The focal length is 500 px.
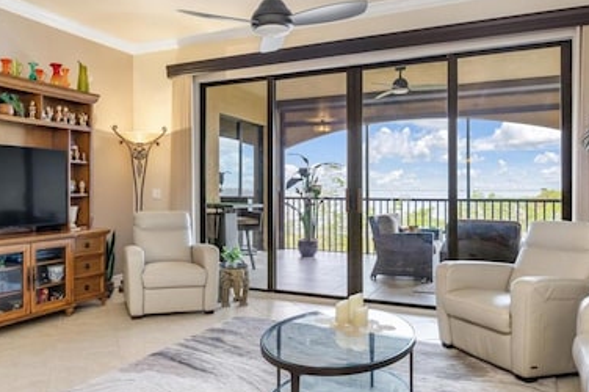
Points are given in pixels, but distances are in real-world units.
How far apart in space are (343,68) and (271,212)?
169 cm

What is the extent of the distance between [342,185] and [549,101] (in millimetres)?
1955

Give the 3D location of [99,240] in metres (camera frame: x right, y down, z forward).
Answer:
(-1.91, 0.44, 4.75)

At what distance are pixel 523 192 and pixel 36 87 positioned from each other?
173 inches

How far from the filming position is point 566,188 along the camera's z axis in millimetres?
4463

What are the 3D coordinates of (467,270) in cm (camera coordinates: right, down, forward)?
(121, 53, 372)

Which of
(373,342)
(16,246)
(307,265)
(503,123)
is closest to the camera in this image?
(373,342)

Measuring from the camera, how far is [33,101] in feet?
14.6

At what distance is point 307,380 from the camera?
277 cm

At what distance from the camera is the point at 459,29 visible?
4.53 meters

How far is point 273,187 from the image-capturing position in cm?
553

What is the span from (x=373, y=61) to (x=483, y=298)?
2.59 m

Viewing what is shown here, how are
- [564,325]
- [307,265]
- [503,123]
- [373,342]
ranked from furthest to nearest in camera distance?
[307,265]
[503,123]
[564,325]
[373,342]

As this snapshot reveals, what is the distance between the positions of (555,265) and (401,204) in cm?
165

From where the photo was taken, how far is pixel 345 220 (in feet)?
17.2

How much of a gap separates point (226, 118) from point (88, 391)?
367 cm

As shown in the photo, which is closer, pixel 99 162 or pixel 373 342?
pixel 373 342

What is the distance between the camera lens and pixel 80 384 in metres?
2.82

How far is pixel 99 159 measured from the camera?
5.45 meters

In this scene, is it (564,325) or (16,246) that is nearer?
(564,325)

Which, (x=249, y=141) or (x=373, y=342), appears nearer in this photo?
(x=373, y=342)

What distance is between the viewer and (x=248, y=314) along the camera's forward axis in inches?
180

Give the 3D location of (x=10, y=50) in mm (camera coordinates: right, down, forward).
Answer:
(-2623, -1335, 4414)
